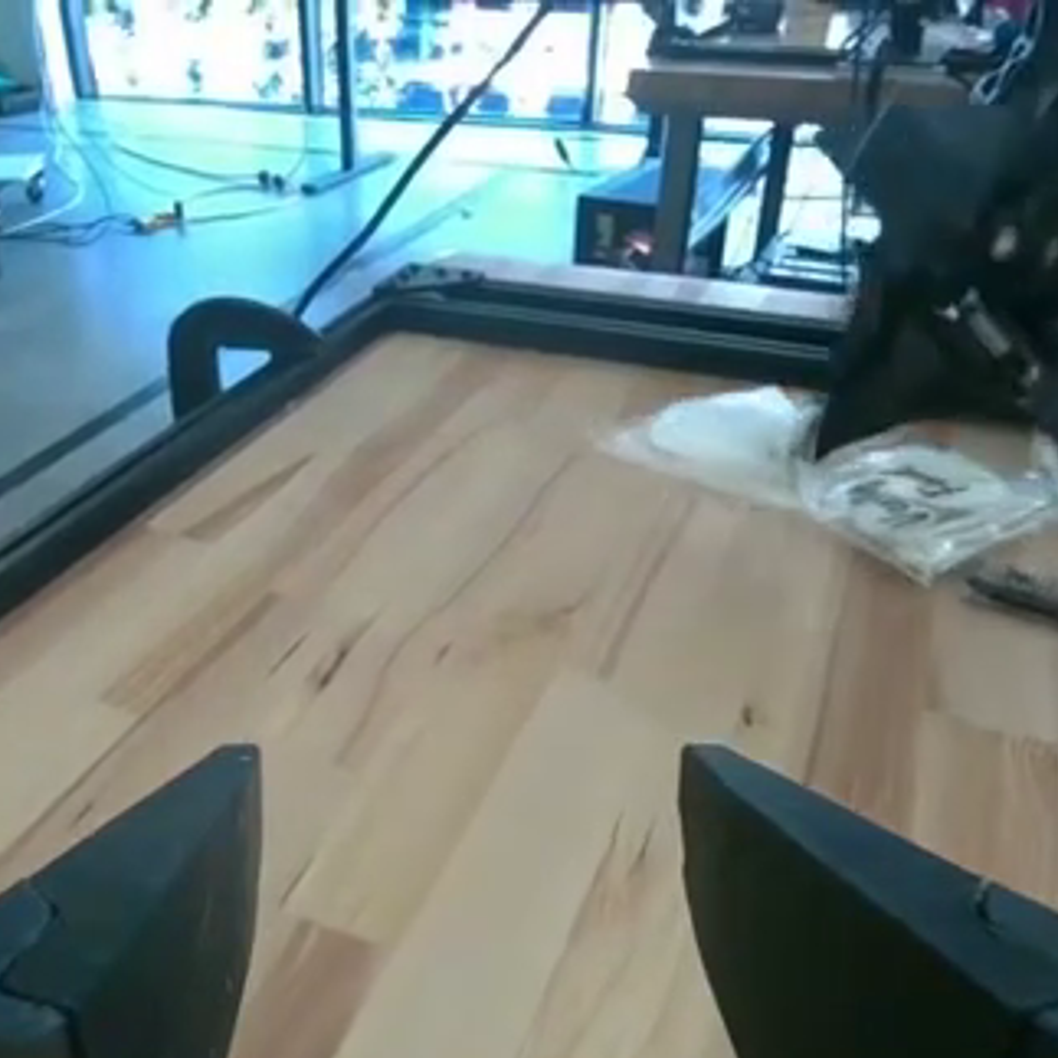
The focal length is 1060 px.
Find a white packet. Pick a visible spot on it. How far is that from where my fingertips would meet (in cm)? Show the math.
Where the fingertips would meet: at (488, 785), depth ~ 11.0 cm
White packet: at (925, 509), depth ~ 47.6 cm
Forward = object depth - fingertip depth = 47.6 - 11.0 = 36.6 cm
Right of the fingertips ~ 23.1 cm
Down from the fingertips ~ -6.0 cm
Total distance = sqrt(forward**2 + right**2 + down**2) = sqrt(36.6**2 + 23.1**2 + (-6.0)**2) = 43.7 cm
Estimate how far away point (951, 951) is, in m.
0.065
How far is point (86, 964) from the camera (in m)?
0.062
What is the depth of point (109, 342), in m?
3.178
